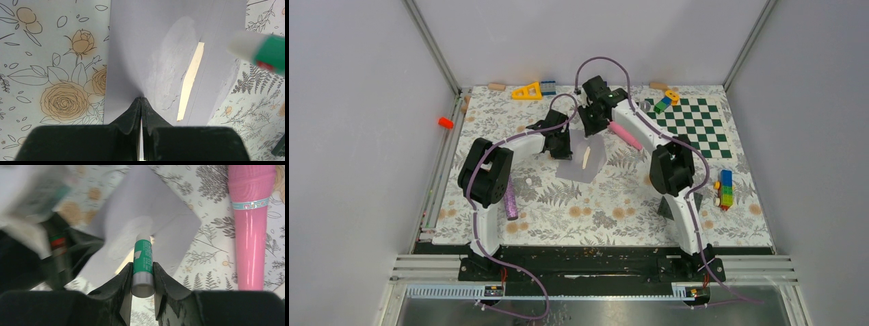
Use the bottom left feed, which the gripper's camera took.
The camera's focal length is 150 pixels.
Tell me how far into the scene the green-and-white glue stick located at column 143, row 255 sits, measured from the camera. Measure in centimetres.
13.7
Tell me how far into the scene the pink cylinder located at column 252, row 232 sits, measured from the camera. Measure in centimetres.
17.9
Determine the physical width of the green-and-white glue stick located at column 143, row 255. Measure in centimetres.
1.7
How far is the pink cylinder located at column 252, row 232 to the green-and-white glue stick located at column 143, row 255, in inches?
5.7
